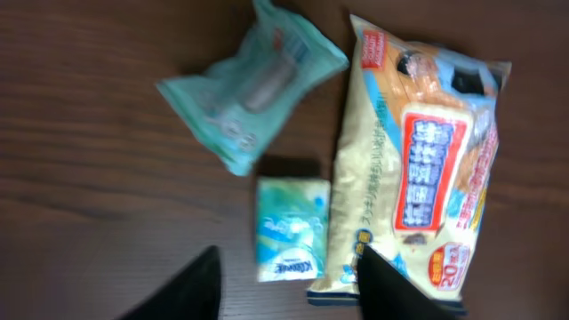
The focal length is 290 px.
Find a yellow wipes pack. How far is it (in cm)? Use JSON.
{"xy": [418, 169], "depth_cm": 20.8}
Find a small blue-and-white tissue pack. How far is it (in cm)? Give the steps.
Location: (292, 228)
Opposite edges: (290, 279), (293, 178)
Size in the image = sqrt((293 - 290)^2 + (279 - 178)^2) = 101 px
Real size ≈ 7.4 cm
Depth = focal length * real size / size in the image = 290 * 7.4 / 101 = 21.2 cm
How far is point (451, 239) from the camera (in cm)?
21.8
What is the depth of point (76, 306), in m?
0.203
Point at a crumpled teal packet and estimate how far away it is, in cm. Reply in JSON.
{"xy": [252, 93], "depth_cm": 18.5}
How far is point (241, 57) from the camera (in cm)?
19.9
